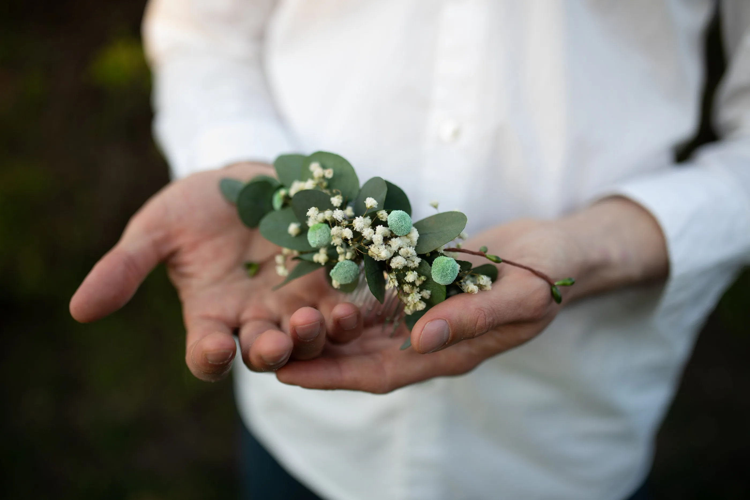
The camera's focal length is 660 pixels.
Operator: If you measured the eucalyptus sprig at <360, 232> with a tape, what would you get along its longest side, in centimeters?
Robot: about 15.5 centimetres
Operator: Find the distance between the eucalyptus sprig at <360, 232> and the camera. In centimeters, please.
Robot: about 28.4 centimetres
